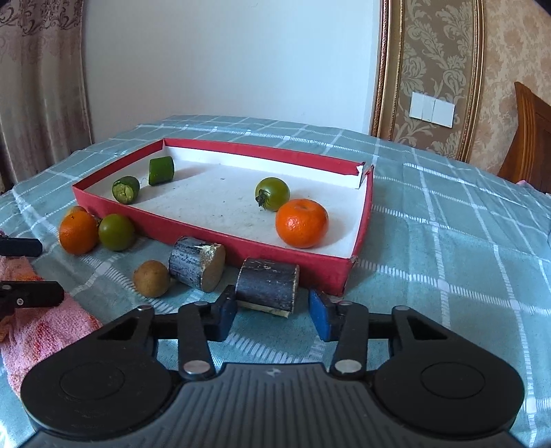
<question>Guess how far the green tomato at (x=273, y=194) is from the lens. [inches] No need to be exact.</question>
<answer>10 inches</answer>
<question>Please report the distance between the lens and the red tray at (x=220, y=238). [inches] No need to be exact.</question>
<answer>7 inches</answer>
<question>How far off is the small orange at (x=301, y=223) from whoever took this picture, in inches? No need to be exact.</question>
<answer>8 inches</answer>
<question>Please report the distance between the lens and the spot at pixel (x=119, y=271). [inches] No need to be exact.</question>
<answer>7 inches</answer>
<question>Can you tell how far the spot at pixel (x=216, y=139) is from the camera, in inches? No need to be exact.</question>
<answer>19 inches</answer>
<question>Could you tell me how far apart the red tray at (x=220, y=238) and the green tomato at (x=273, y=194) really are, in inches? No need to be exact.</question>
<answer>4 inches</answer>
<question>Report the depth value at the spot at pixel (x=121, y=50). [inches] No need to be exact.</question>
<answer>29 inches</answer>
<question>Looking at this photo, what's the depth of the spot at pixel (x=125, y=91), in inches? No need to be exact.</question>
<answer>33 inches</answer>
